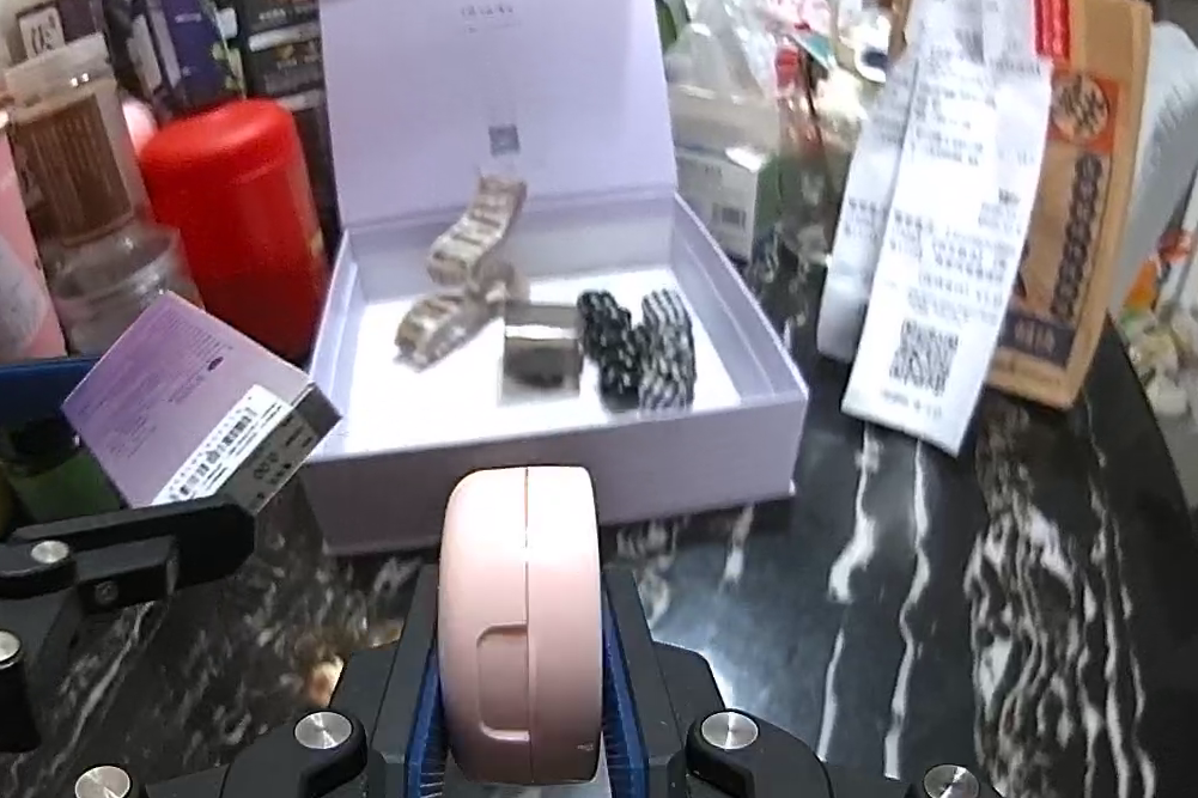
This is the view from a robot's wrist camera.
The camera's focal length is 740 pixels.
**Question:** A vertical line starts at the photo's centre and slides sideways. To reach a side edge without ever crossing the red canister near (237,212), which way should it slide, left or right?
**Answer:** right

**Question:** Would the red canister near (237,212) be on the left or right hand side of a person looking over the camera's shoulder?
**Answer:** left

